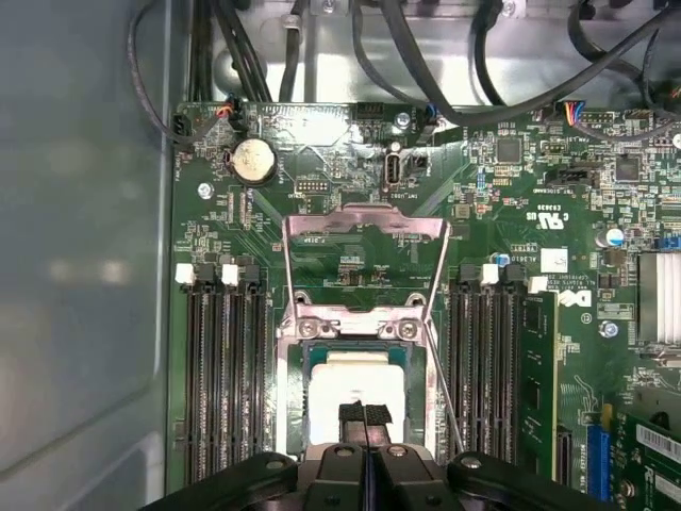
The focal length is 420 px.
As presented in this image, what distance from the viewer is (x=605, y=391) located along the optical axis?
0.662 ft

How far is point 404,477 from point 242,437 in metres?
0.124

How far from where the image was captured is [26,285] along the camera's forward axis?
114mm

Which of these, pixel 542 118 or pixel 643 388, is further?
pixel 542 118

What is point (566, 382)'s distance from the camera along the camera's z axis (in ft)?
0.663

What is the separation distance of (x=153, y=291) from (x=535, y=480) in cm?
16.7

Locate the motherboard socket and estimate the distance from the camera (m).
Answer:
(289,352), 0.201 m

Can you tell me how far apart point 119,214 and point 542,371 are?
0.184 m

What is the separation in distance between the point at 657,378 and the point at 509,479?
153mm

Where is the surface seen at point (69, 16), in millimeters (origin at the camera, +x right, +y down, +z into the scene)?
(-84, -76, 129)

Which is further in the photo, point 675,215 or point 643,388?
point 675,215

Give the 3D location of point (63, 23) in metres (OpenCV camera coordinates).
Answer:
(-0.084, -0.072, 0.126)

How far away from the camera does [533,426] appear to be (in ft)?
0.603

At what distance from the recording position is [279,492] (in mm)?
101

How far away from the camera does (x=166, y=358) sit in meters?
0.201

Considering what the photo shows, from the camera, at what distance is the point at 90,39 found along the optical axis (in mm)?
140

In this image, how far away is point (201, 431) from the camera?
200 millimetres

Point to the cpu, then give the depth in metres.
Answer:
(346, 386), 0.190 metres
